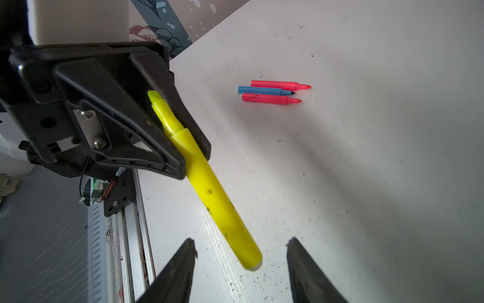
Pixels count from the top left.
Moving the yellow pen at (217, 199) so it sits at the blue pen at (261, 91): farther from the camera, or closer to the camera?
farther

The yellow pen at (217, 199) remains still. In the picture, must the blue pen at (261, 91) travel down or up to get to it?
down

